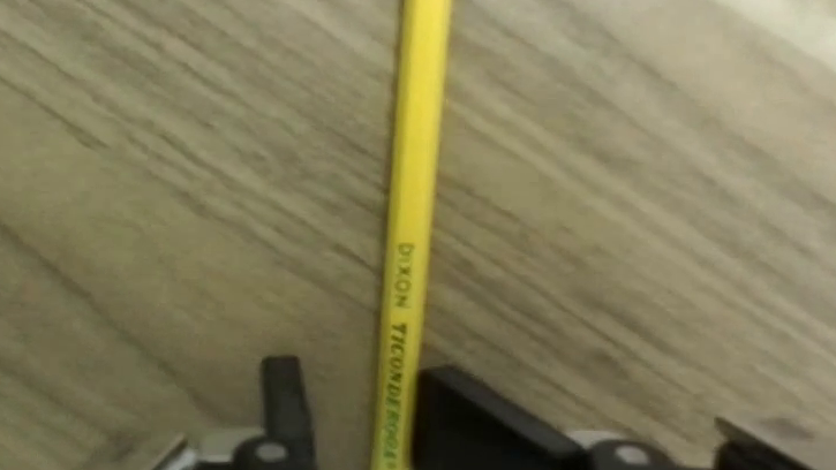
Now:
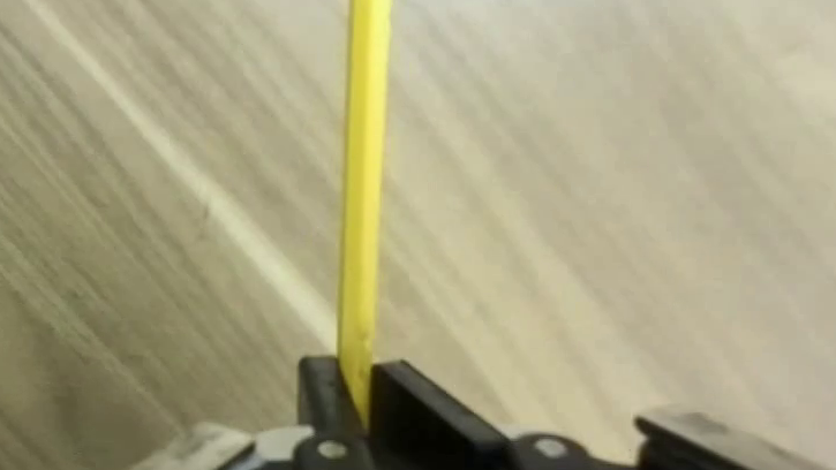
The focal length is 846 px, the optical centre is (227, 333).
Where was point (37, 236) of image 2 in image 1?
[496, 263]
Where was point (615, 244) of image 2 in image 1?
out of view
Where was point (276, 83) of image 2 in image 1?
out of view
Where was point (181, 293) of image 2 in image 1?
[835, 296]
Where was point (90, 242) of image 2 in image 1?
[610, 245]
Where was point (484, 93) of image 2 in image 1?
out of view
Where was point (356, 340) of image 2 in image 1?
moved
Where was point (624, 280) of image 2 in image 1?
out of view
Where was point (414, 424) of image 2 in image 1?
on the gripper
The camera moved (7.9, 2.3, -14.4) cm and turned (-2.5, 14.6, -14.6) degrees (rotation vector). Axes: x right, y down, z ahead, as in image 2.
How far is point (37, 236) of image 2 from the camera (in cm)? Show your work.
In image 1: (496, 263)
Lens distortion: small
With the camera's turn undone = (496, 263) rotated by (2.5, -14.6, 14.6) degrees = (287, 271)
Parallax in x = 287 - 37 = 250 px
Pixels from centre = 287 - 227 = 60 px
Depth = (focal length · move right - pixels from centre · move ahead) / parallax = (846 · 7.9 - 60 · (-14.4)) / 250 = (6683.4 - (-864)) / 250 = 7547.4 / 250 = 30.2 cm
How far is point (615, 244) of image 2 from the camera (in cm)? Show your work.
In image 1: out of view, so can't triangulate
Depth by eye ≈ 30.1 cm
